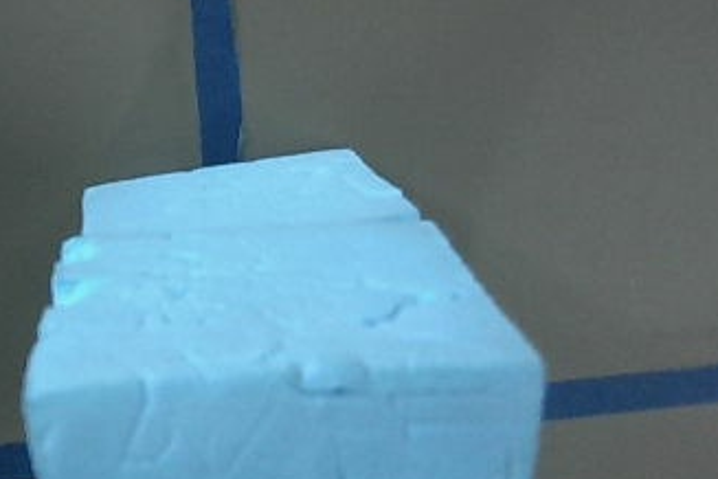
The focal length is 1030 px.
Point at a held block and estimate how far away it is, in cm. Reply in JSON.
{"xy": [288, 422], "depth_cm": 12.5}
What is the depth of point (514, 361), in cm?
12.5
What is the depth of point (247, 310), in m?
0.139
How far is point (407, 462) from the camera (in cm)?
12.6
